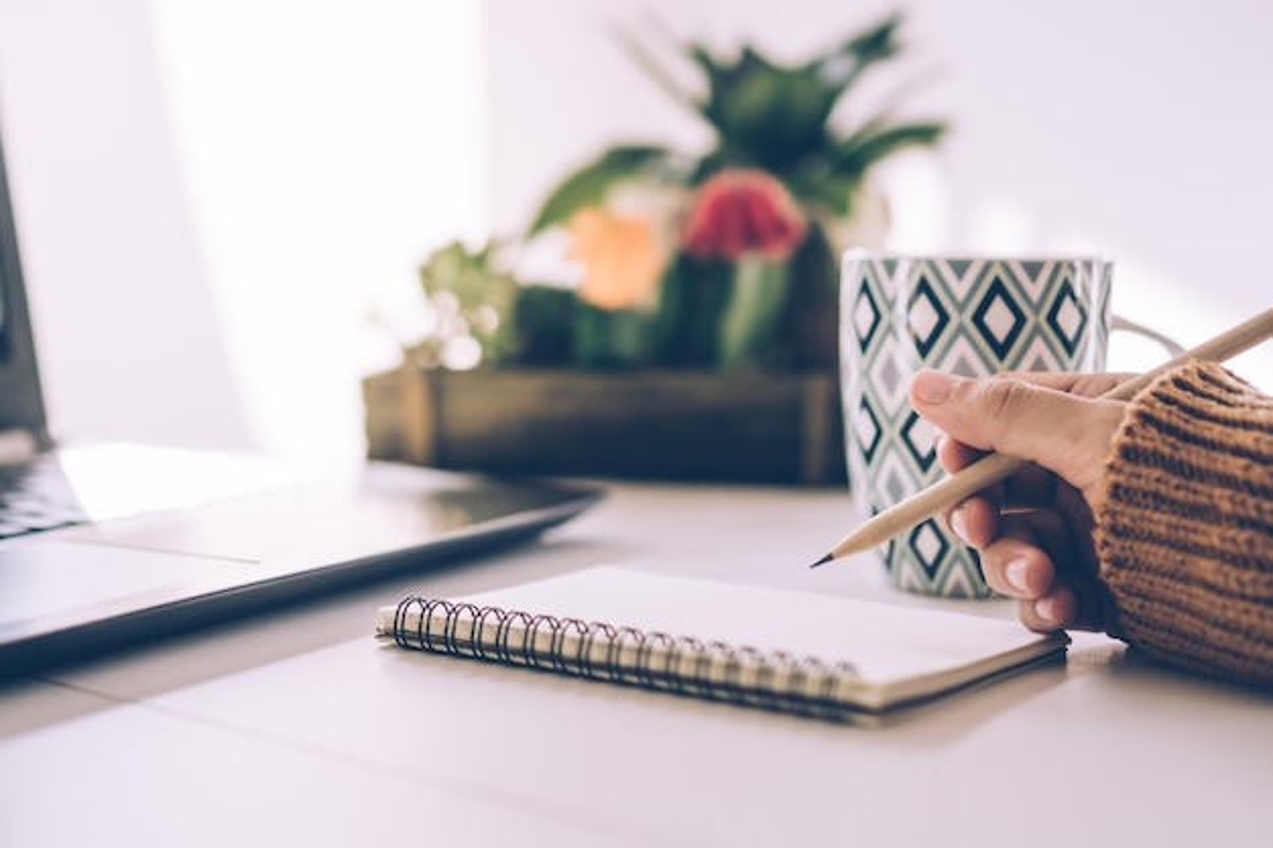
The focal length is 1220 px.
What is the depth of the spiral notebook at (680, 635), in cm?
42.5
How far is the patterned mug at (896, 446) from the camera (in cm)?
56.8
